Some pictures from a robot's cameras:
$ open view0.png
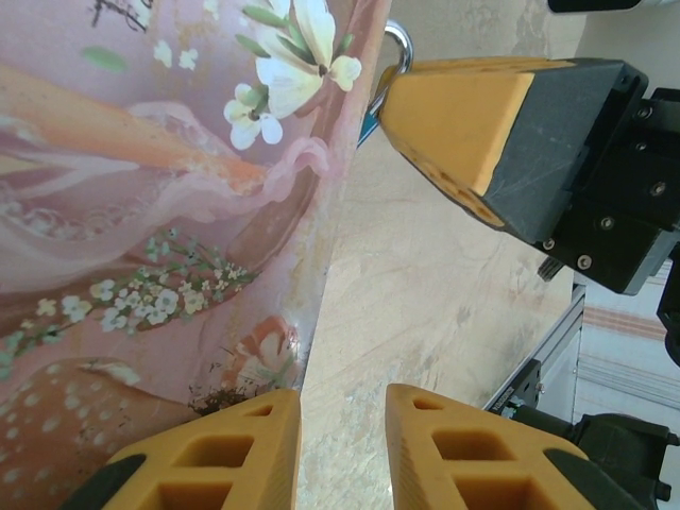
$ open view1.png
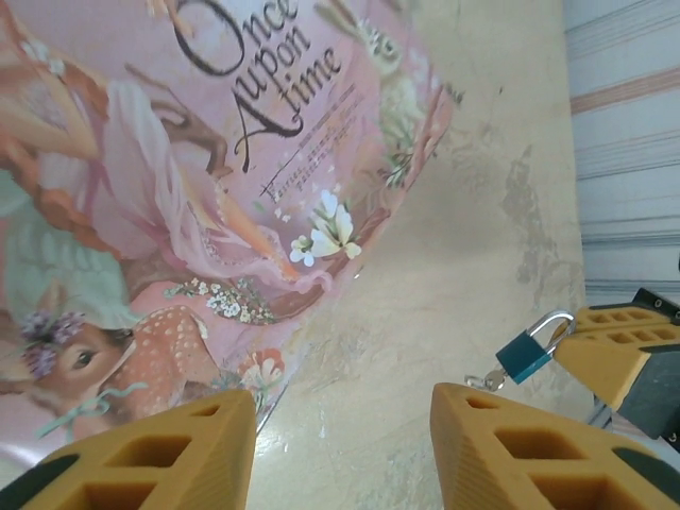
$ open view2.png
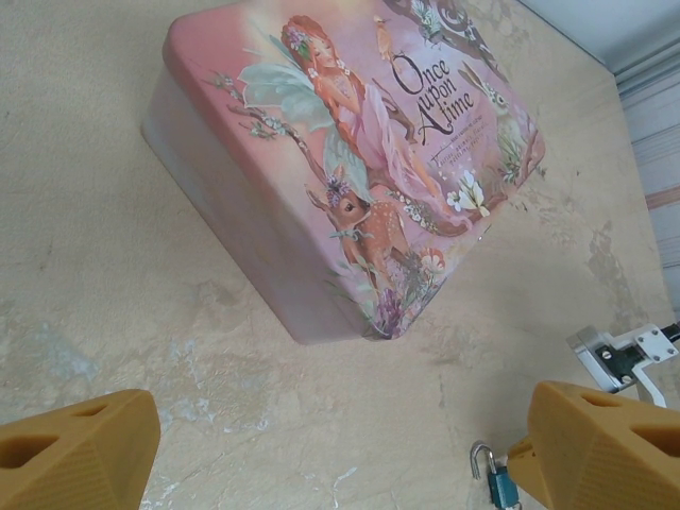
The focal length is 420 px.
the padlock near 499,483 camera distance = 12.7 in
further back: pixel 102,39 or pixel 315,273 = pixel 102,39
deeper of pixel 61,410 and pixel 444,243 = pixel 444,243
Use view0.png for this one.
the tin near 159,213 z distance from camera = 2.8 in
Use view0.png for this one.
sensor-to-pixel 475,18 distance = 11.3 in
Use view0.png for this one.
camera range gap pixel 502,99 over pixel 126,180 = 1.8 in
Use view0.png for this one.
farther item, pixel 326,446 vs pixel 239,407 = pixel 326,446
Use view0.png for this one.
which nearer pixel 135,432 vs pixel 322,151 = pixel 135,432
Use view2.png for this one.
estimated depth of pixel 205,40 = 7.2 in
